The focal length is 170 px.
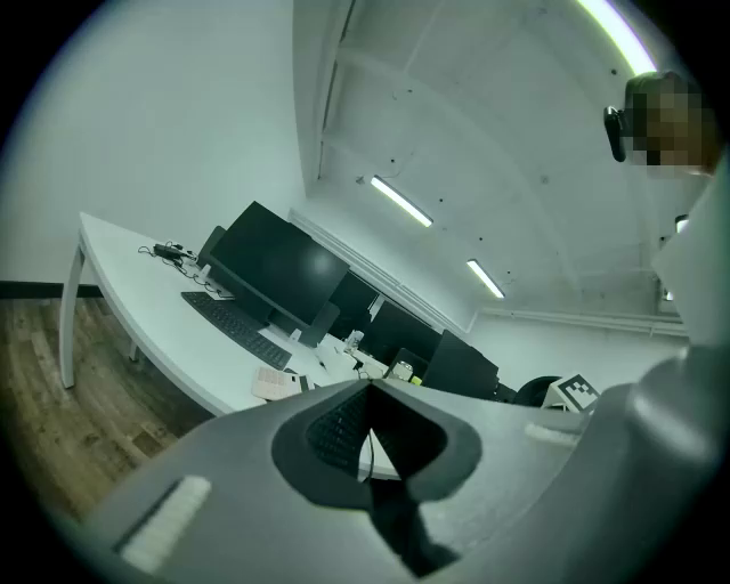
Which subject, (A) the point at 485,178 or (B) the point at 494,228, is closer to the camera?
(A) the point at 485,178

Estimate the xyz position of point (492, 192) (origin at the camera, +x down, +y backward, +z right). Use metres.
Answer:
(-1.397, -1.871, 1.752)

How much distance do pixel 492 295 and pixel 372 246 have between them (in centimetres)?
291.8

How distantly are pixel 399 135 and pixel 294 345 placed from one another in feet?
9.465

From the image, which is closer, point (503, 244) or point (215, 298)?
point (215, 298)

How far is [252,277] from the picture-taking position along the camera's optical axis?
0.603 meters

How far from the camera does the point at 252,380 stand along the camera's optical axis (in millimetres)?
338

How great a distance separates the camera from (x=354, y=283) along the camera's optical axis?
1.006m

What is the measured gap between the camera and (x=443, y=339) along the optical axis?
2.439 ft

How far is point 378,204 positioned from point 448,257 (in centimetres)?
183.9

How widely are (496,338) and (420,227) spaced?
8.898ft

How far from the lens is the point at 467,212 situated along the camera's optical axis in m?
2.397

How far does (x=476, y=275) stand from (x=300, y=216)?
378.9 centimetres

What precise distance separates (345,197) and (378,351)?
3.443m

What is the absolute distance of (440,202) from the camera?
8.312 ft

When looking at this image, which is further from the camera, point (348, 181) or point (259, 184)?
point (348, 181)

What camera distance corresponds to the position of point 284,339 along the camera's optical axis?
2.323 feet

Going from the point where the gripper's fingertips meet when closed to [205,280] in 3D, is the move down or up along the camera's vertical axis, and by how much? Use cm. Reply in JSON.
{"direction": "up", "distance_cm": 11.3}

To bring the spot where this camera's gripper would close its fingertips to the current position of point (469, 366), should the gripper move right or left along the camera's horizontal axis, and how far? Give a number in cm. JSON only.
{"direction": "right", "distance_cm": 52.4}

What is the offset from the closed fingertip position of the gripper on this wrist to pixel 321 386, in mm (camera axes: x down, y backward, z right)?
(260, -417, -157)

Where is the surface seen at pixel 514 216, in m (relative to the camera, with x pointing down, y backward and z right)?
(-1.106, -1.900, 2.148)

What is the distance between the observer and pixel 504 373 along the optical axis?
7.685 ft

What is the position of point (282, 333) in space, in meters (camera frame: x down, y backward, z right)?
(0.192, -0.751, -0.391)

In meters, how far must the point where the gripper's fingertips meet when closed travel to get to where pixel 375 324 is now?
0.995

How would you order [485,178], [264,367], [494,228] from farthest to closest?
[494,228] > [485,178] > [264,367]

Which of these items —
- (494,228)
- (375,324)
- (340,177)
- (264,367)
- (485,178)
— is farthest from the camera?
(340,177)

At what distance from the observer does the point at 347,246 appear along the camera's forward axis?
318.1 centimetres
